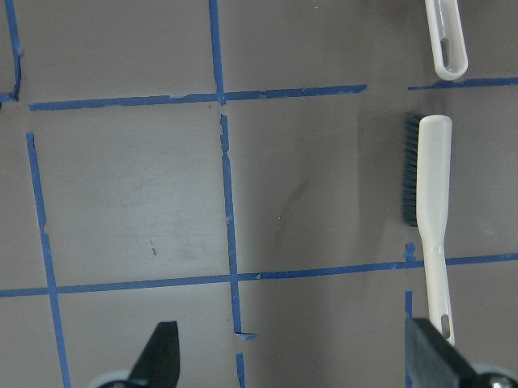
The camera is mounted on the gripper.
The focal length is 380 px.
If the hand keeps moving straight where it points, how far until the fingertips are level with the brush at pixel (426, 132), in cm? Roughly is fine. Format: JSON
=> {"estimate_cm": 29}
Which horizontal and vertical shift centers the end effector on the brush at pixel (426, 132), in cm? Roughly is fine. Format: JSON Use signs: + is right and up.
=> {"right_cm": 18, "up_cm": 10}
